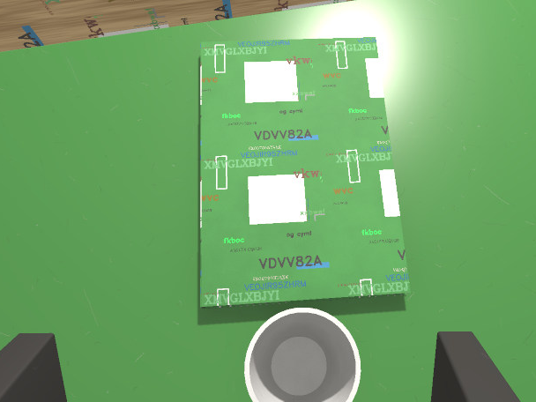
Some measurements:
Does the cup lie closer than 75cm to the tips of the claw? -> yes
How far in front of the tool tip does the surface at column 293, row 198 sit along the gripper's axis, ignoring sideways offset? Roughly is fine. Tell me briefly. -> Looks like 31cm.
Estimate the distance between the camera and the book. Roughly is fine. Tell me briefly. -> The depth is 42cm.
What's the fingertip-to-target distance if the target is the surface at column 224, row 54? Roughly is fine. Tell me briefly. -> 40cm.
